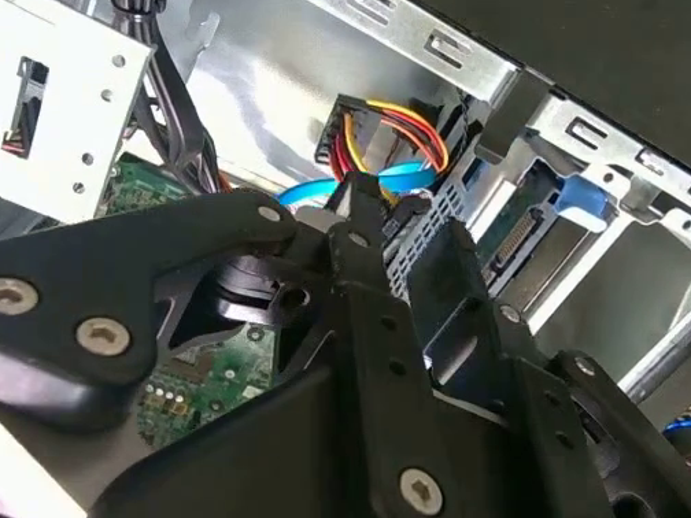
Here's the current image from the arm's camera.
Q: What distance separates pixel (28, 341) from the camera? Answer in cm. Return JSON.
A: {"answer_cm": 6}
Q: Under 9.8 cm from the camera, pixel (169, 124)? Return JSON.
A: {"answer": false}
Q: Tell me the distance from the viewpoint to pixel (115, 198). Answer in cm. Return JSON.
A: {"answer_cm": 32}
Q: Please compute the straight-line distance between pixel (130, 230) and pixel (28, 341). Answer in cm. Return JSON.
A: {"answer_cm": 3}
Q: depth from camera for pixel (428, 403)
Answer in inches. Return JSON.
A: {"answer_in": 3}
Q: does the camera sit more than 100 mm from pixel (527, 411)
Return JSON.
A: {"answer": false}
